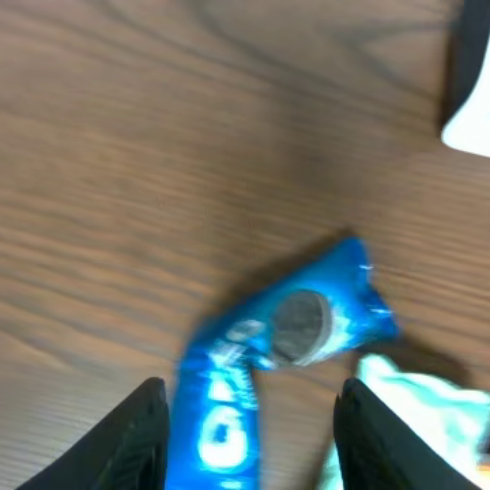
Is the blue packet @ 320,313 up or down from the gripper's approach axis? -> Down
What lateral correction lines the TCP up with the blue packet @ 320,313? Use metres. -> 0.037 m right
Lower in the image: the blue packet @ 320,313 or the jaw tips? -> The jaw tips
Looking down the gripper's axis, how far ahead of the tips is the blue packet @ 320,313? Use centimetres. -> About 11.6 cm
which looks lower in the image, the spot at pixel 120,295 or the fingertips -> The fingertips
